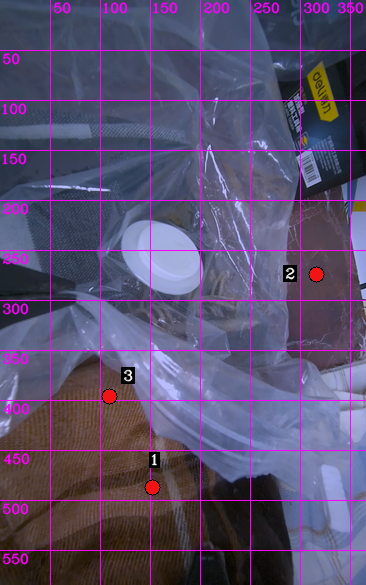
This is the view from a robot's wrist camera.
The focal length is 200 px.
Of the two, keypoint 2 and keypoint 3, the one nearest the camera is keypoint 3.
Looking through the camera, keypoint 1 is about 14.5 centimeters away.
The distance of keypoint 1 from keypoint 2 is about 33.3 centimeters.
